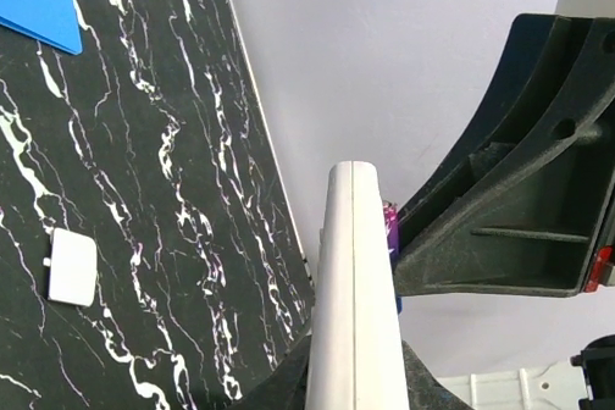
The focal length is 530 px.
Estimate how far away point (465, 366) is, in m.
0.87
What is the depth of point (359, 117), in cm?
74.4
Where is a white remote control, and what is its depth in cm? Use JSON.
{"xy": [354, 244], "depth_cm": 12.3}
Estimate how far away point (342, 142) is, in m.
0.76
